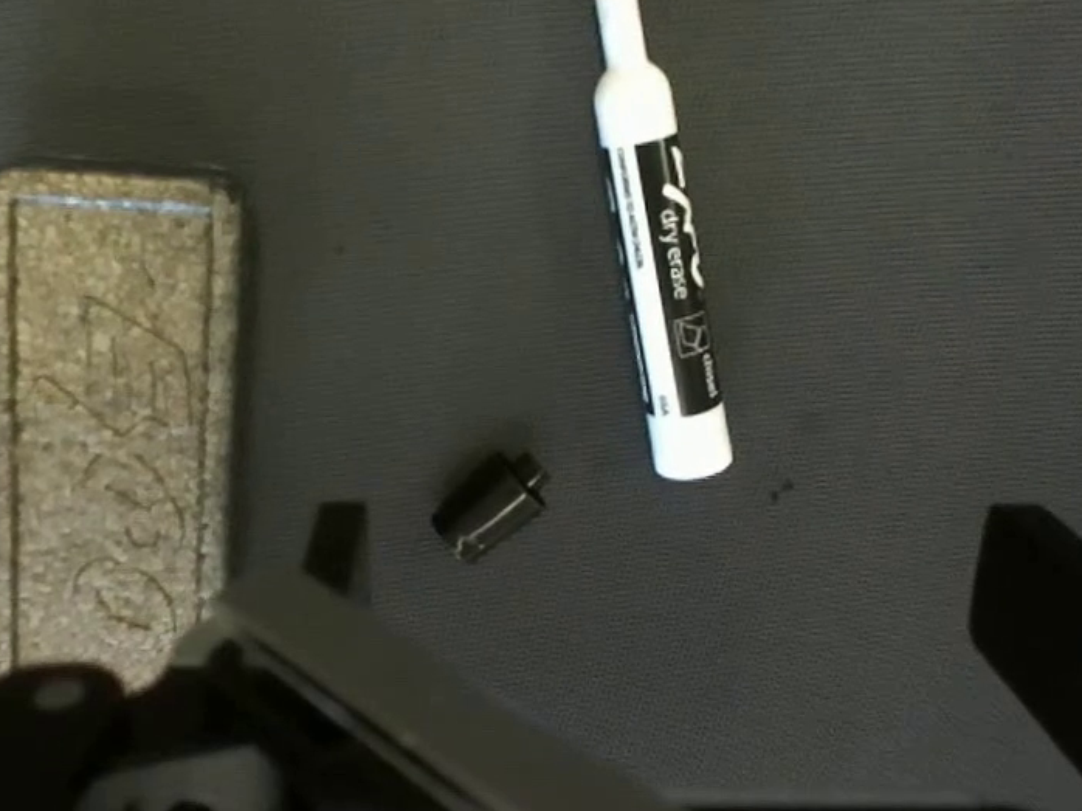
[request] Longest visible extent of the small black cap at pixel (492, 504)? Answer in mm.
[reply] About 30 mm.
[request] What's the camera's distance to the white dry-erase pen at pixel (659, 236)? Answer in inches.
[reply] About 10.3 in.
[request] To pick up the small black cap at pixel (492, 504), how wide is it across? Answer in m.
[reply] About 0.019 m.
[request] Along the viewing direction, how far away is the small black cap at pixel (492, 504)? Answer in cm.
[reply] About 26.9 cm.
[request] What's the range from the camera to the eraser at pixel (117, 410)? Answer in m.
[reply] About 0.241 m.
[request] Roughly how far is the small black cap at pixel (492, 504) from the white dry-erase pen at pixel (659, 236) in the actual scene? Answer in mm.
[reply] About 74 mm.
